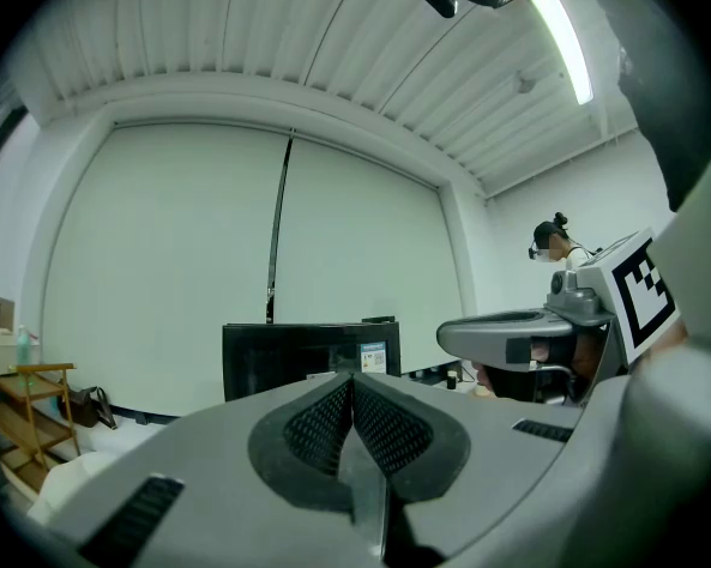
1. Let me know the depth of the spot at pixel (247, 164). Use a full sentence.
The spot at pixel (247, 164) has a depth from the camera of 102.2 cm.
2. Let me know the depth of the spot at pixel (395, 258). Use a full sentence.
The spot at pixel (395, 258) has a depth from the camera of 147.4 cm.
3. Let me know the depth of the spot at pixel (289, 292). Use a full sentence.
The spot at pixel (289, 292) has a depth from the camera of 104.3 cm.
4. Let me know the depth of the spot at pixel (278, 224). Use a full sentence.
The spot at pixel (278, 224) has a depth from the camera of 108.4 cm.
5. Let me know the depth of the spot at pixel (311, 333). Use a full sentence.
The spot at pixel (311, 333) has a depth from the camera of 33.3 cm.
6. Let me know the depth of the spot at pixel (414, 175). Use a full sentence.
The spot at pixel (414, 175) has a depth from the camera of 187.9 cm.
